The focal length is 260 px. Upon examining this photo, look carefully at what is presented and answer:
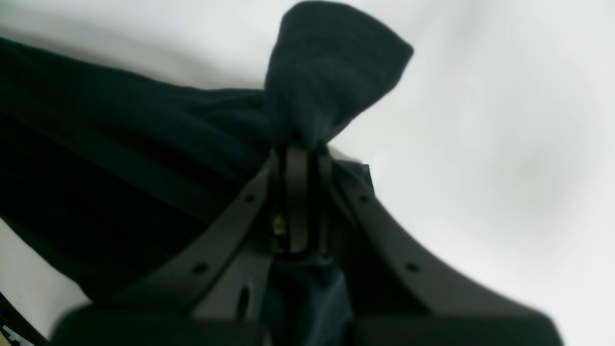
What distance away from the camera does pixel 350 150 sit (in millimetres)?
259

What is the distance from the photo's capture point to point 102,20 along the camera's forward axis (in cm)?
27.8

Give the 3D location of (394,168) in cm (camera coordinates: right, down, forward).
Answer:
(8.3, -0.5, 25.4)

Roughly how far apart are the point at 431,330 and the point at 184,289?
45 millimetres

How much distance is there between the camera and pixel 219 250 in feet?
0.209

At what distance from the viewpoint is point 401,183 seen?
0.832ft

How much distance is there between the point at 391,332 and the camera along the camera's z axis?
1.49 inches

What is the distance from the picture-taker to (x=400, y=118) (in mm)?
252

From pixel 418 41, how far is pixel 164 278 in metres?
0.279

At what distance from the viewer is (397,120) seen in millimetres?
253

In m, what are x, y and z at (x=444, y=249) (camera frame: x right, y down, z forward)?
(0.130, 0.073, 0.250)

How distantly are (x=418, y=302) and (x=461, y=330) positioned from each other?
1.3 centimetres

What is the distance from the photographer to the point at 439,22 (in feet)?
0.807

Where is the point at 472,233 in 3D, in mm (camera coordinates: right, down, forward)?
(155, 57, 248)

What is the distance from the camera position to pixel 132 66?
0.271 meters

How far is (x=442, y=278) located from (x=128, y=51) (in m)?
0.341

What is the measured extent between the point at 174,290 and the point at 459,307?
0.179 feet
